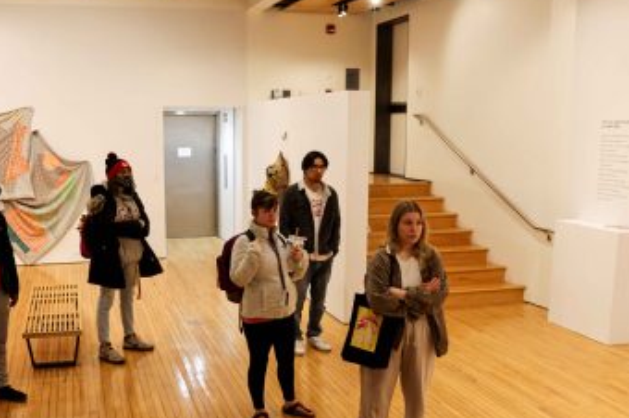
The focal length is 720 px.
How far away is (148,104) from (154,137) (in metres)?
0.48

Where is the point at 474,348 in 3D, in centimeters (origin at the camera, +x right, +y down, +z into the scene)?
(140, 123, 638)

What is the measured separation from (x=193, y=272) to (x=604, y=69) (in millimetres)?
5393

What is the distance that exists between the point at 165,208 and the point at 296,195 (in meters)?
5.93

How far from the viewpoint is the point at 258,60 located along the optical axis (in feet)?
35.5

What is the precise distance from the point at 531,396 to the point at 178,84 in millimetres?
7059

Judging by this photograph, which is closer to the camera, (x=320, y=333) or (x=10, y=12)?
(x=320, y=333)

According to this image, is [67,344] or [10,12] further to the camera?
[10,12]

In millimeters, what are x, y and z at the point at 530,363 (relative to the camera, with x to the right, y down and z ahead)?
(1760, 1276, 6001)

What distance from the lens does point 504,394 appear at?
17.2ft

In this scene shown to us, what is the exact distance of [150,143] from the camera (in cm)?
1030

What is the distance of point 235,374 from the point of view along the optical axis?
5.49 m

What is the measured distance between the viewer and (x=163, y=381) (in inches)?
207

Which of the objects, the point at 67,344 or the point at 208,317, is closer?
the point at 67,344

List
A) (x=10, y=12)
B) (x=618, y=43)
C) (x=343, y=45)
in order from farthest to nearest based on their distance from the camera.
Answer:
(x=343, y=45)
(x=10, y=12)
(x=618, y=43)

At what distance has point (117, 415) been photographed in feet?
15.0

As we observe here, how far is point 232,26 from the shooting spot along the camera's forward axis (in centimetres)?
1067

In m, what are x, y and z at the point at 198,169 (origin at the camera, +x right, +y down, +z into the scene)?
(-1.94, -0.66, 11.91)

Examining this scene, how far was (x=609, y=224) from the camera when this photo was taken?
704 centimetres

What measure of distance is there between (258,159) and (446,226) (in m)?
2.87

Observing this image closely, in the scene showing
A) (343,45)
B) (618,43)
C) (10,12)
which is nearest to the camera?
(618,43)

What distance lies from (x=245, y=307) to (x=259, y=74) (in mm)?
7192

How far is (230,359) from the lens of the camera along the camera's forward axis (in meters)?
5.85
